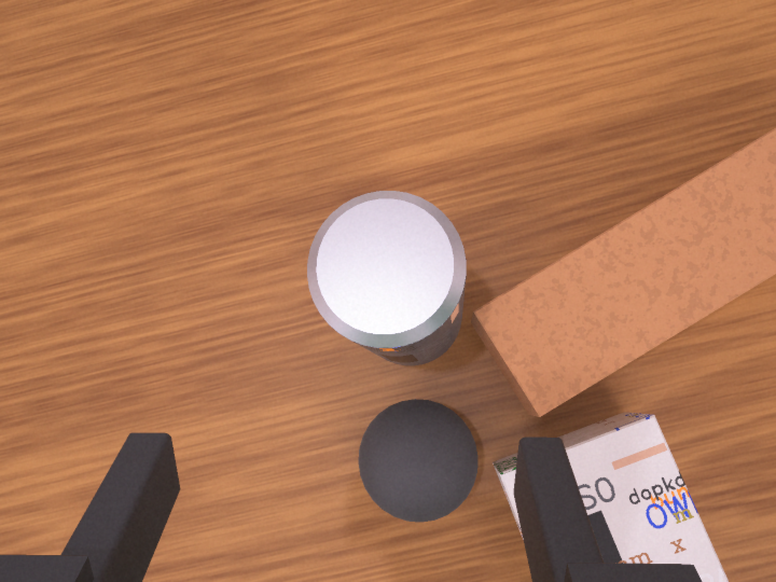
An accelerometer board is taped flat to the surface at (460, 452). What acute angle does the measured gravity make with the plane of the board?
42°.
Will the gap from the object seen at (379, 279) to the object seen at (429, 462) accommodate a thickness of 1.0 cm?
Yes.
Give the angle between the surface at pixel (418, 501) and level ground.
36°.
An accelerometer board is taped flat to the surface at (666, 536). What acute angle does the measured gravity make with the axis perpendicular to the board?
0°.
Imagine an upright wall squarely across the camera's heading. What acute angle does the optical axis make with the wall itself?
11°.
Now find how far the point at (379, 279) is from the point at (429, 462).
10.3 cm.
